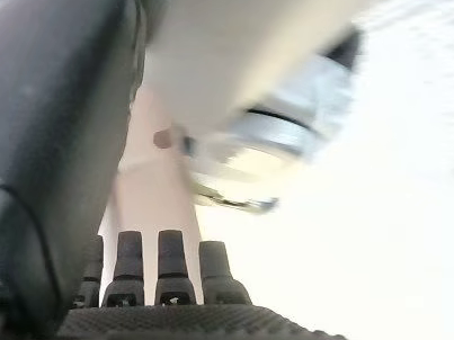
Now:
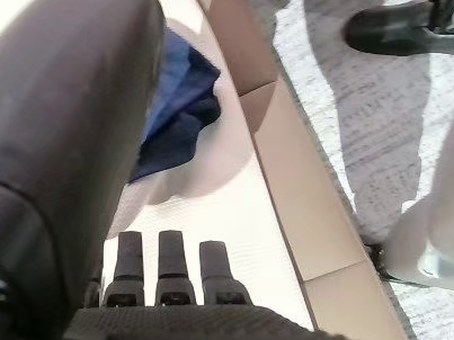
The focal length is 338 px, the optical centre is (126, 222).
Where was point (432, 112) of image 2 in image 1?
[284, 52]
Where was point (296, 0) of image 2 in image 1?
out of view
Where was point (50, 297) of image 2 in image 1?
on the gripper
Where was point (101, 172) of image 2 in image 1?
on the gripper
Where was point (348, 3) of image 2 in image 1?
out of view
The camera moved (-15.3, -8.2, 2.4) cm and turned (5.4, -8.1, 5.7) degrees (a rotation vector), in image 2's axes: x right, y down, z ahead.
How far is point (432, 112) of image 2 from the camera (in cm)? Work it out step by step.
Match in image 1: (284, 52)
Lens distortion: small
With the camera's turn undone = (284, 52) rotated by (-5.4, 8.1, -5.7) degrees = (320, 62)
Disparity in x = 320 - 432 = -112 px
Pixels from centre = 320 - 126 = 194 px
Depth = (focal length · move right - pixels from centre · move ahead) / disparity = (338 · (-15.3) - 194 · 2.4) / (-112) = (-5171.4 - 465.6) / (-112) = -5637 / (-112) = 50.3 cm
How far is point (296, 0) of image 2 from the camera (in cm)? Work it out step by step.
Match in image 1: out of view, so can't triangulate
Depth by eye ≈ 58.8 cm
